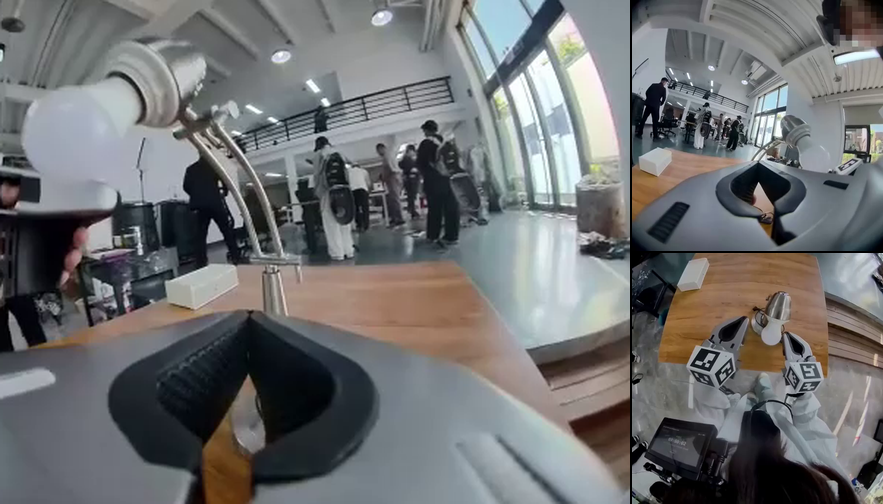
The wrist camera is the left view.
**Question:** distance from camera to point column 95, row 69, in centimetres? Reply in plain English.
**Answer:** The distance between the lens and point column 95, row 69 is 111.1 cm.

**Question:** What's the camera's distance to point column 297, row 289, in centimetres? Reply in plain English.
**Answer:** The range from the camera to point column 297, row 289 is 82.9 cm.

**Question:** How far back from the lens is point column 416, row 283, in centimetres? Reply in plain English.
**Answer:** The depth of point column 416, row 283 is 76.9 cm.

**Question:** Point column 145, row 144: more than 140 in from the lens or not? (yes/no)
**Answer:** no

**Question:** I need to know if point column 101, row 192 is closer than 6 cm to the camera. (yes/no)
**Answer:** no

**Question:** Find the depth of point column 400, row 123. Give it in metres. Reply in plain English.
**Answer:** Measured from the camera, point column 400, row 123 is 5.465 m away.

